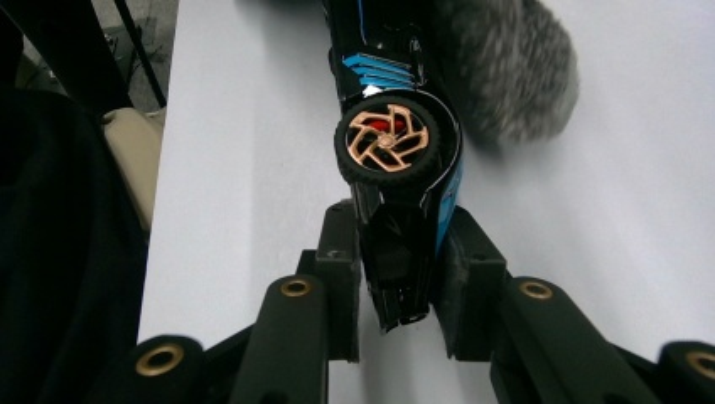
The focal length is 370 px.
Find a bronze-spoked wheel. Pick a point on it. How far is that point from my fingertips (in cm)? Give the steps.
Where the fingertips would meet: at (386, 223), depth ≈ 11.2 cm
Bronze-spoked wheel: at (388, 130), depth ≈ 7.2 cm
Ahead = object depth - fingertip depth = 7.2 - 11.2 = -4.0 cm
Right of the fingertips ≈ -0.3 cm
Down from the fingertips ≈ -2.1 cm
Straight-line distance = √(ahead² + right² + down²) = √((-4.0)² + (-0.3)² + (-2.1)²) = 4.5 cm
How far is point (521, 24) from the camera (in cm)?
11.9
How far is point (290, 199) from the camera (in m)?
0.146
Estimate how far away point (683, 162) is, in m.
0.146
